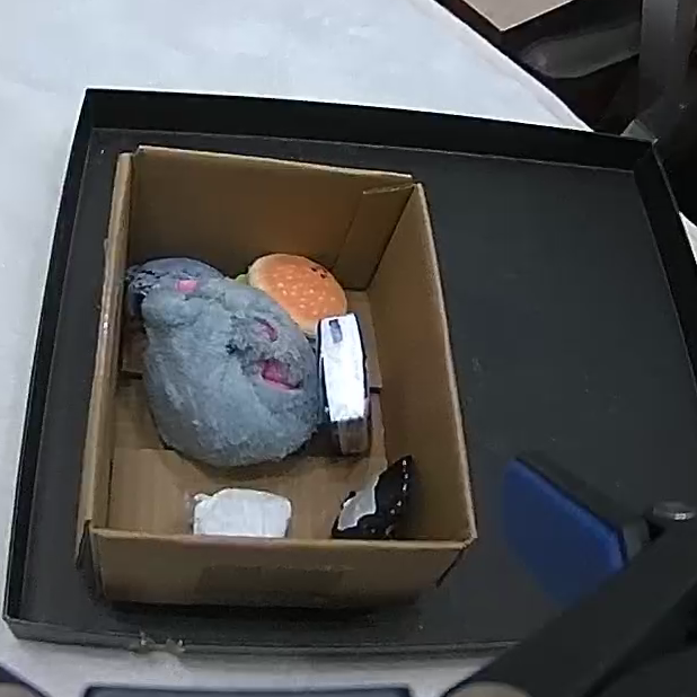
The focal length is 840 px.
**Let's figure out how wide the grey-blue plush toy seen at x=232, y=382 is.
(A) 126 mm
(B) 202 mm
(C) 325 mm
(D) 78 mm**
D

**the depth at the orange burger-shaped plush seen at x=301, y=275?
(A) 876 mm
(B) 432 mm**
B

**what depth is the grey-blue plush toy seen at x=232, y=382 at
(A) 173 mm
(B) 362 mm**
B

